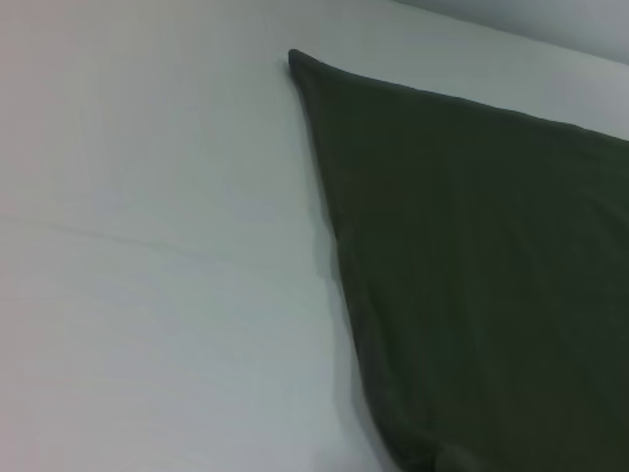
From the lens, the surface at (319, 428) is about 28.1 cm away.
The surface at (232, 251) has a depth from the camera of 36.1 cm.
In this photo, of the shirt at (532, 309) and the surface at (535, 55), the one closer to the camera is the shirt at (532, 309).
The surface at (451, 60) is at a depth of 73.4 cm.
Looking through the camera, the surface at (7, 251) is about 31.4 cm away.
